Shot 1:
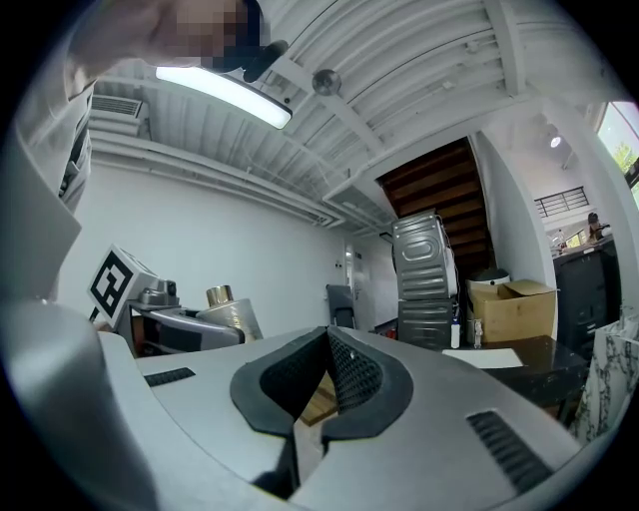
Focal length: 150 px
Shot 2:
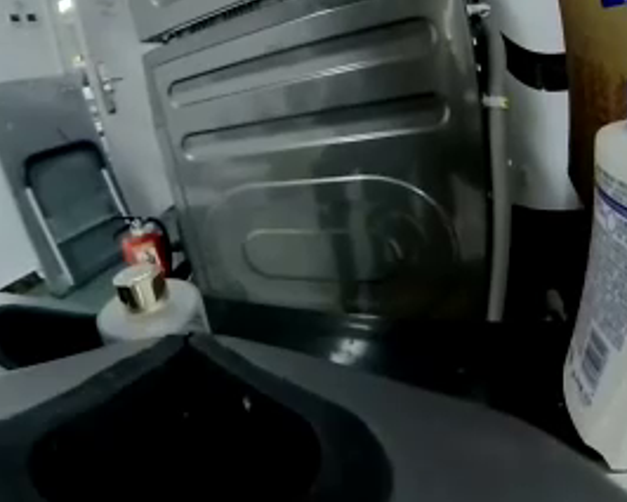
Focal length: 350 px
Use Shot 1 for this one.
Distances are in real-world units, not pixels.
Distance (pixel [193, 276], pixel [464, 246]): 12.5 ft
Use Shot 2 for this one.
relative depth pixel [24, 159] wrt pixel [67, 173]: -0.7 ft
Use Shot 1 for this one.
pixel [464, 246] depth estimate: 6.5 ft
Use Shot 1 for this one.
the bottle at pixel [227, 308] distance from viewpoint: 0.4 ft
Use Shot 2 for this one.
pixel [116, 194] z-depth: 5.6 ft
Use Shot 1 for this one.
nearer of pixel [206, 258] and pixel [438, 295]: pixel [438, 295]
